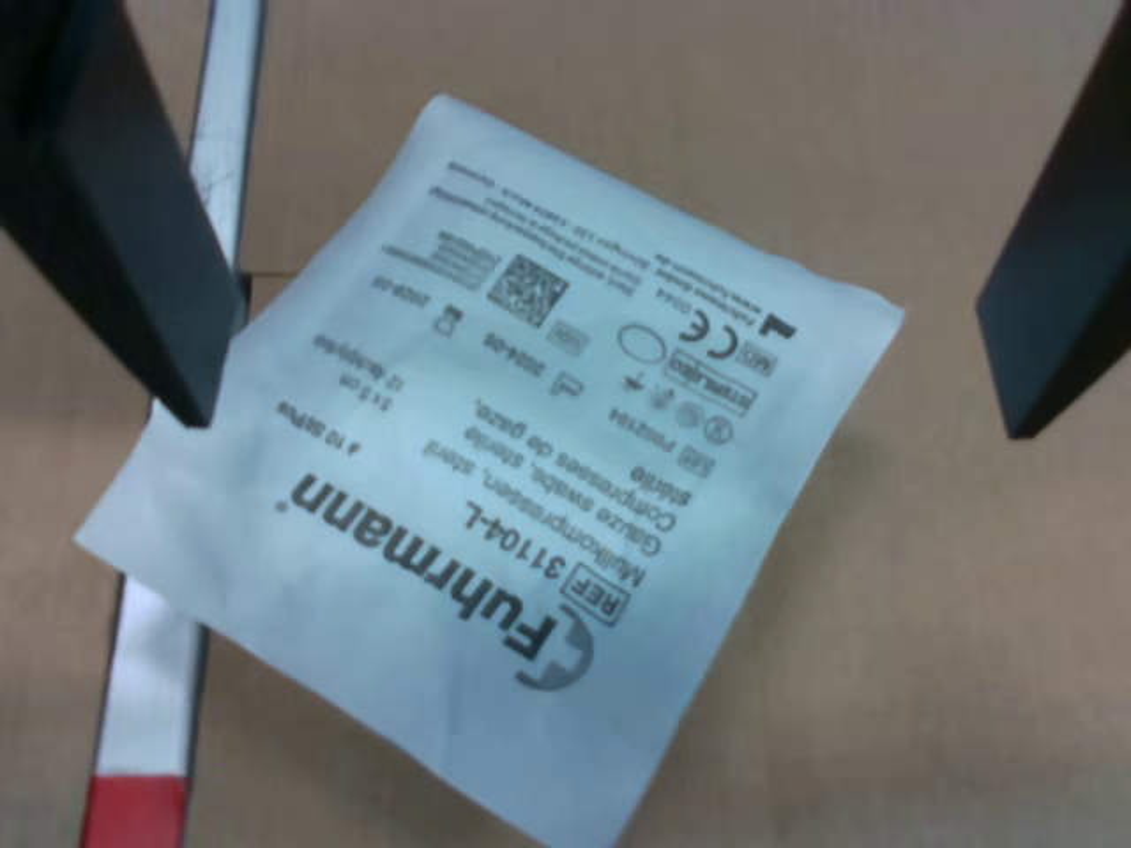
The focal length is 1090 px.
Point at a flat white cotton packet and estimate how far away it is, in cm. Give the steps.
Position in the image: (497, 513)
Endpoints: (264, 311), (748, 591)
Span in pixels = √((748 - 264)² + (591 - 311)²) = 559 px
Real span ≈ 7.1 cm
Depth = focal length · real span / span in pixels = 1090 · 7.1 / 559 = 13.8 cm
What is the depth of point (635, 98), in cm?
19.7
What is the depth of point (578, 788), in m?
0.117
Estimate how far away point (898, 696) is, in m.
0.153
